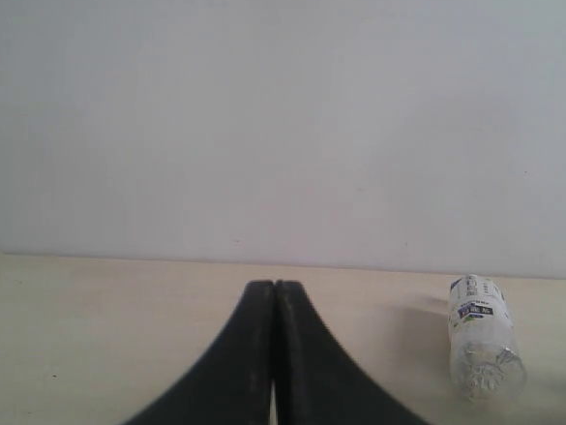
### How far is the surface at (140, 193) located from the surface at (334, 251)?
292 mm or so.

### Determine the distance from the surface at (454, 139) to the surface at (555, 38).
My estimate is 161 mm.

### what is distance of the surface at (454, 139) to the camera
626 mm or so.

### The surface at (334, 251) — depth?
The depth is 709 mm.

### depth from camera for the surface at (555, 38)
The depth is 568 mm.

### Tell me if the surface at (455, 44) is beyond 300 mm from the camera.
Yes.

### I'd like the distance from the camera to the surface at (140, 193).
That's 668 mm.

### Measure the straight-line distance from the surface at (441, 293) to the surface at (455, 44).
Roughly 327 mm in a straight line.

